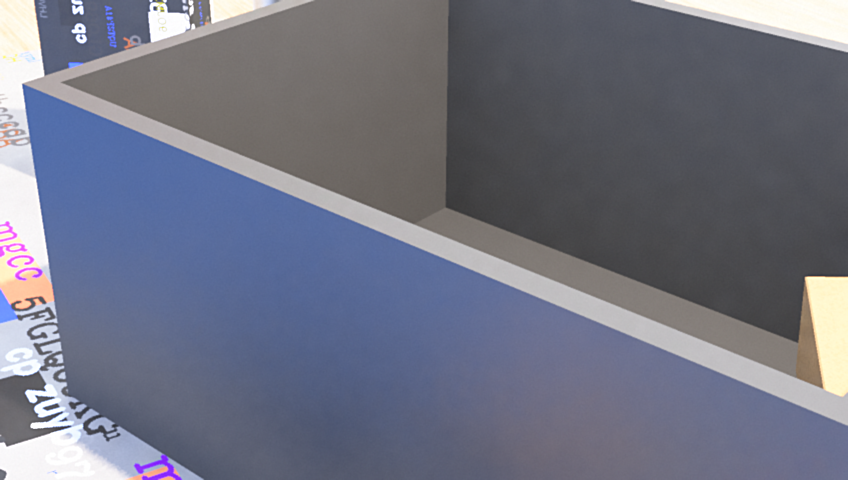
[request] Estimate the distance from the camera to the point at column 727, row 393.
[A] 38.3 centimeters [B] 9.2 centimeters [C] 18.8 centimeters [D] 4.5 centimeters
[reply] A
[request] Given the point at column 212, row 403 and the point at column 521, row 167, return the one closer to the camera.
[A] the point at column 212, row 403 [B] the point at column 521, row 167
[reply] A
[request] How far from the camera would you say the point at column 560, row 409 is?
[A] 5.2 centimeters [B] 10.6 centimeters [C] 43.1 centimeters [D] 21.4 centimeters
[reply] C
